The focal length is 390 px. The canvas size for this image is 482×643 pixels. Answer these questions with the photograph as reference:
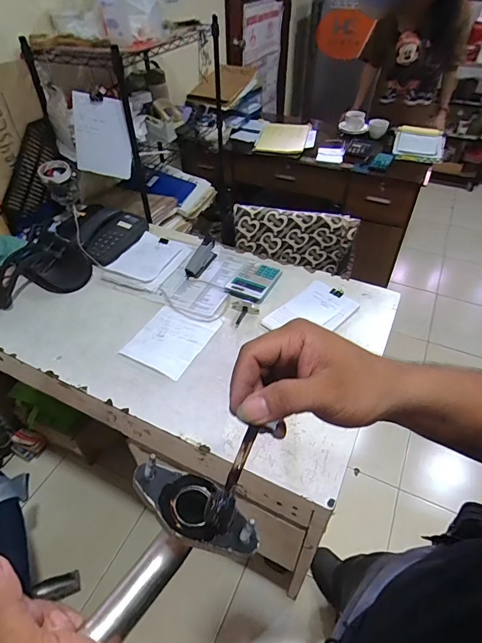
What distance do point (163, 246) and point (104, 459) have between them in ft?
2.626

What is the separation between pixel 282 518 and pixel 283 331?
61.8 cm

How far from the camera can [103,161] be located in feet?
3.871

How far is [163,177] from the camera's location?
62.82 inches

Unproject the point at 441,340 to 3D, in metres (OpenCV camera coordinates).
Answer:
(0.960, 0.088, 1.839)

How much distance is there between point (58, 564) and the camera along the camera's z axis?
48.34 inches

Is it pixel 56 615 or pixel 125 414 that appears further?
pixel 125 414

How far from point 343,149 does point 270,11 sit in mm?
1111

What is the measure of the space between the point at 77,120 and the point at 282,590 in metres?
1.544

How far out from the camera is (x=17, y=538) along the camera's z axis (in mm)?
959

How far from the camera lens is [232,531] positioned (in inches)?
9.76

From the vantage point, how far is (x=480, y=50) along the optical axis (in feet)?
6.667

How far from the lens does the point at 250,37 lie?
213.6 cm

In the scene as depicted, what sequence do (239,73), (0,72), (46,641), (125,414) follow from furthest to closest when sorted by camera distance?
1. (239,73)
2. (0,72)
3. (125,414)
4. (46,641)

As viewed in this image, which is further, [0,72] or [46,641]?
[0,72]

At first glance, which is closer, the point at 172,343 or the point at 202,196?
the point at 172,343

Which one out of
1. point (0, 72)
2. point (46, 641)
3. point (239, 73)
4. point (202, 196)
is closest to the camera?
point (46, 641)

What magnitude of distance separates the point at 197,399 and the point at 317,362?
56.3cm

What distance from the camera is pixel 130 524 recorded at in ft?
4.392

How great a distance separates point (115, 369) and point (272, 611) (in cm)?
91.5

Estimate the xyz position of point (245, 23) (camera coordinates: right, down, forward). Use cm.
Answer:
(2.3, -162.0, 209.6)

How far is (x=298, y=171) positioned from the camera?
1.680 meters

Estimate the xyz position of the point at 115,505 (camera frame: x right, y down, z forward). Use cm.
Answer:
(-44.7, 65.6, 137.3)
